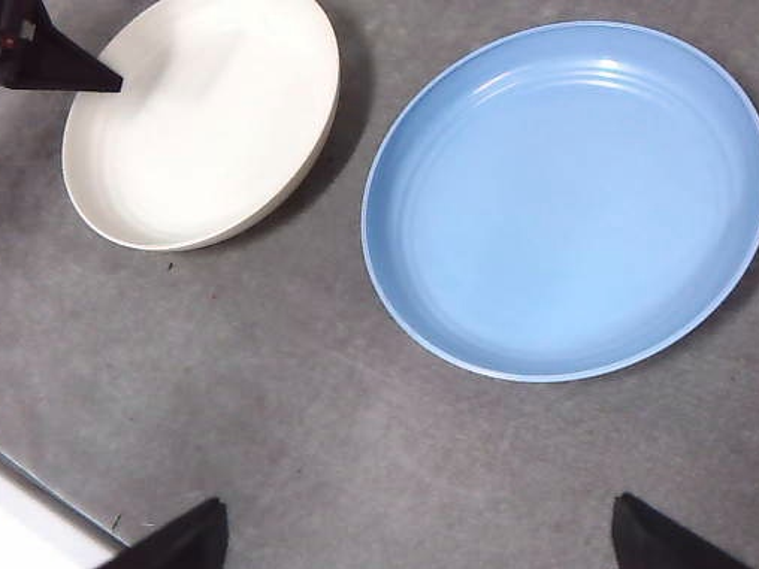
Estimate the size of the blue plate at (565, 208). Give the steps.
Actual size ≈ 19.7 cm
Edges: (379, 294), (753, 107)
Apparent size = √((753 - 379)² + (294 - 107)²) = 418 px
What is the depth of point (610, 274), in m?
0.33
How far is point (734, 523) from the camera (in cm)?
28.8
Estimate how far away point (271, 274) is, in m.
0.40
